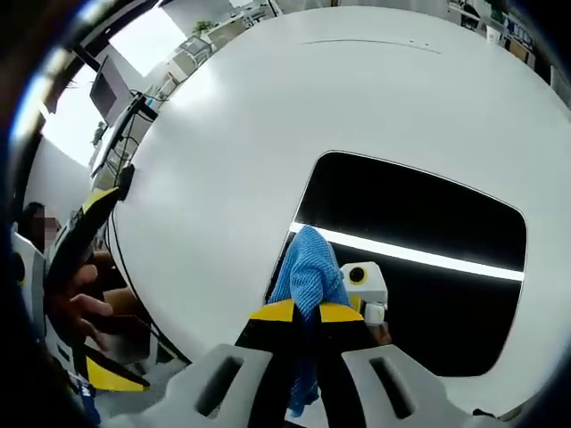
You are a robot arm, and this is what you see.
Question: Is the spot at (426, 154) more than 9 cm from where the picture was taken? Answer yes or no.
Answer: yes

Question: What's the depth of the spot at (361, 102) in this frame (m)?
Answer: 0.177 m

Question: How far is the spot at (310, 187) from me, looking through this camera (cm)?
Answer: 15.9 cm

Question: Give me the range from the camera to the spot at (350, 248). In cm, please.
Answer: 13.2 cm

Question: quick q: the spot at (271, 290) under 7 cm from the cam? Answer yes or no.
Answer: no

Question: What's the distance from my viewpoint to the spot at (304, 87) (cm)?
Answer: 21.4 cm

